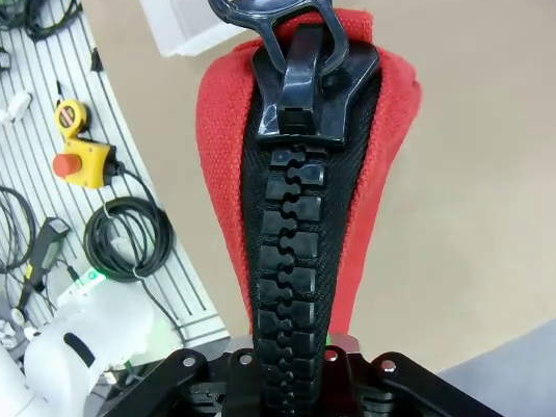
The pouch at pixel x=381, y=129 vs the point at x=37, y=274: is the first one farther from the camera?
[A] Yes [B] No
[B]
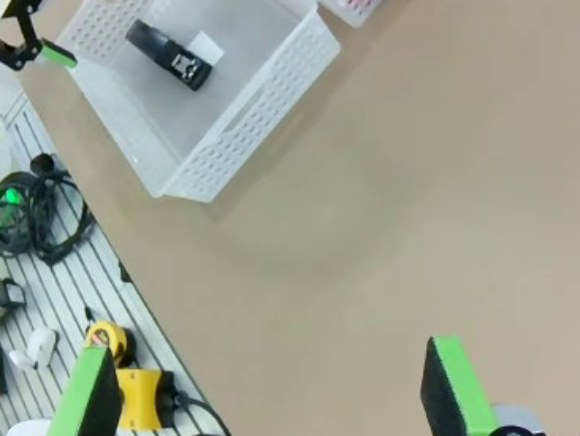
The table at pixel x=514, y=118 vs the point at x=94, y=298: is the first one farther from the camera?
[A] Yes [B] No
[B]
